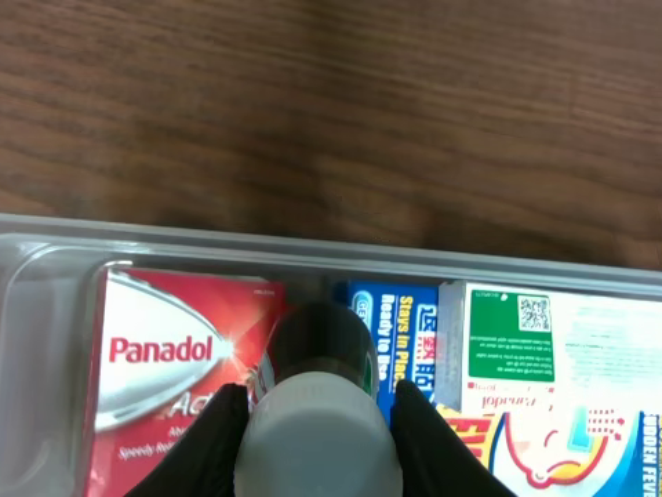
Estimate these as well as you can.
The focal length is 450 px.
point-to-point distance the surface at (6,348)–the surface at (25,425): 0.036 m.
range to the surface at (203,461): 0.064 m.
the surface at (642,220) observed depth: 0.265 m.
the surface at (6,348) depth: 0.189 m.
farther from lens, the surface at (407,111) or the surface at (470,300): The surface at (407,111).
the surface at (25,425) z distance from camera: 0.190 m.
camera-to-surface at (651,323) distance: 0.203 m.
